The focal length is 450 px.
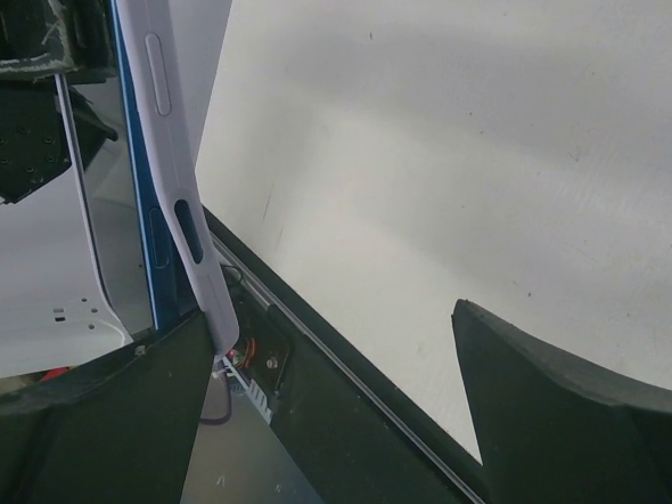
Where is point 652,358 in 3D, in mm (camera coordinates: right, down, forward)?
(181, 61, 250)

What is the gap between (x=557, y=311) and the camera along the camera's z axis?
28.8 cm

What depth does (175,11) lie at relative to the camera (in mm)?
624

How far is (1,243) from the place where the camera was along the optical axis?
2.059 feet

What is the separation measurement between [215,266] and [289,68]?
1.410 feet

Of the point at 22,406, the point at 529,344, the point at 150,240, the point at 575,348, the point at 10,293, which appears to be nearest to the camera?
the point at 22,406

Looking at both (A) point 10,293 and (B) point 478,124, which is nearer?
(B) point 478,124

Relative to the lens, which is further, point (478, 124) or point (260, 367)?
point (260, 367)

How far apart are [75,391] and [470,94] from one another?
33.0 centimetres

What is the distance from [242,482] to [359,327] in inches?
11.83

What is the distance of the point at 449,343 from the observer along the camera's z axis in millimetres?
347

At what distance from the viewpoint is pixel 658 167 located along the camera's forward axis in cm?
24.8

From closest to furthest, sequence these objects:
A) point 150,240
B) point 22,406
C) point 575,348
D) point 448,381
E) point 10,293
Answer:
point 22,406, point 150,240, point 575,348, point 448,381, point 10,293

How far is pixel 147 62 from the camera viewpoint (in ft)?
0.331

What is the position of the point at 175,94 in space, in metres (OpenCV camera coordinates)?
(-0.039, -0.038, 0.108)

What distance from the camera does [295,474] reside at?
1.576 ft

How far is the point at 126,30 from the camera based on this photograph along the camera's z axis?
0.097 meters

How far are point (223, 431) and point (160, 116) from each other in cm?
57.5

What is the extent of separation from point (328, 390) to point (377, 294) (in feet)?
0.386

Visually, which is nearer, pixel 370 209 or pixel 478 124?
pixel 478 124

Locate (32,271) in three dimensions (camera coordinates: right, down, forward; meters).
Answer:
(-0.460, 0.030, 0.670)

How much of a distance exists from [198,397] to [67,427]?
0.063 meters

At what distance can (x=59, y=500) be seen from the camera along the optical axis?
0.068m
